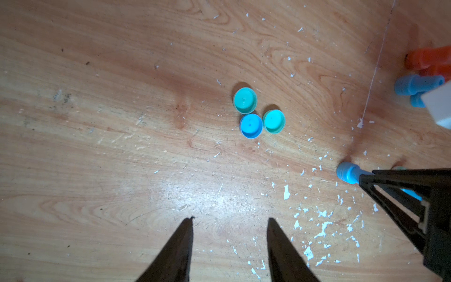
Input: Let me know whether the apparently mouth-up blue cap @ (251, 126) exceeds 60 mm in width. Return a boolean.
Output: false
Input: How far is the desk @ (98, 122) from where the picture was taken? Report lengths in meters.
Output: 0.149 m
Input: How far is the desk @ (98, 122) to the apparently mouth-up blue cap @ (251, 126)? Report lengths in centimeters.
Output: 15.3 cm
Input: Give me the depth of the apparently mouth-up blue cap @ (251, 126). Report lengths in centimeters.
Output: 18.3 cm
